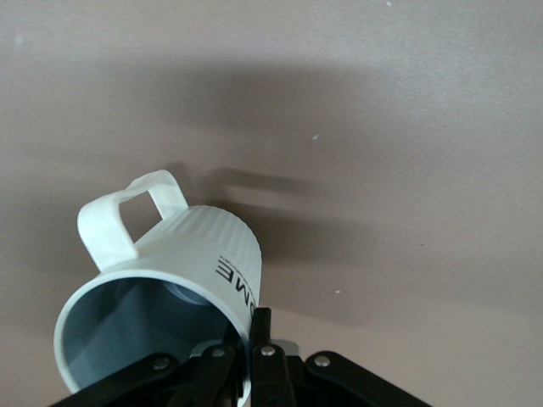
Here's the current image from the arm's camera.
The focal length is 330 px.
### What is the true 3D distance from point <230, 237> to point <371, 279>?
about 4.4 inches

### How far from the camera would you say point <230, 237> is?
about 7.2 inches

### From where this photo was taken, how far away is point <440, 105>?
about 7.4 inches

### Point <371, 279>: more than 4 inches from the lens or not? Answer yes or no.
yes

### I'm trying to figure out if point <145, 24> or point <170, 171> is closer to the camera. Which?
point <145, 24>

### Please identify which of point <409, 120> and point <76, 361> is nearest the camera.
point <76, 361>

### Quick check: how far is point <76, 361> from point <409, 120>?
about 8.3 inches

